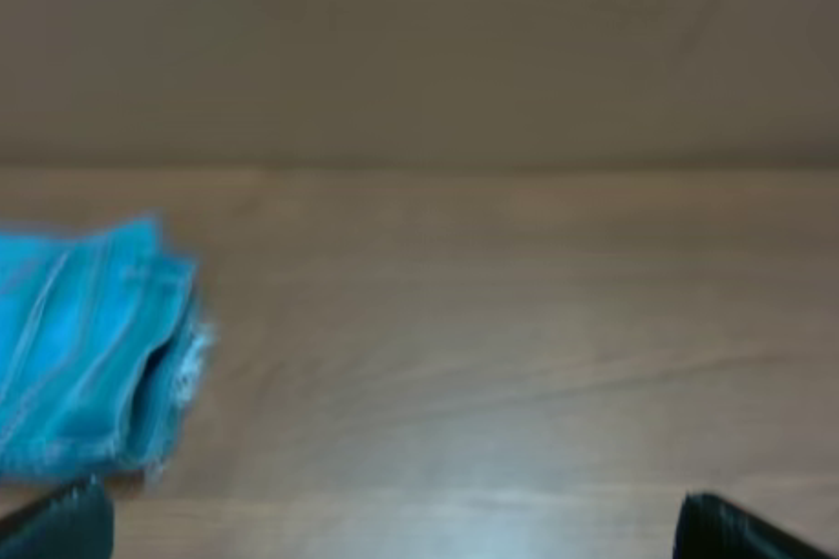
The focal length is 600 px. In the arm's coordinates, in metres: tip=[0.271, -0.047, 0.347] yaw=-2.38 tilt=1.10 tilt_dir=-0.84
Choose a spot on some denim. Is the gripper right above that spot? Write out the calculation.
Denim: at (50, 337)
Going straight down, the gripper lands: below the picture
Error right in the picture ~ -0.247 m
Error up in the picture ~ 0.220 m
Picture right, in the arm's axes = (cos(yaw), sin(yaw)) = (cos(-2.38), sin(-2.38)) = (-0.724, -0.690)
Picture up, in the arm's axes = (-sin(yaw), cos(yaw)) = (0.690, -0.724)
Move = error right * picture right + error up * picture up = -0.247 * (-0.724, -0.690) + 0.220 * (0.690, -0.724) = (0.331, 0.011) m
New position = tip + move = (0.271, -0.047) + (0.331, 0.011) = (0.602, -0.036) m
Distance to move = sqrt(0.331**2 + 0.011**2) = 0.331 m
Lined up (within 0.02 m)? 0.331 >= 0.02, so no
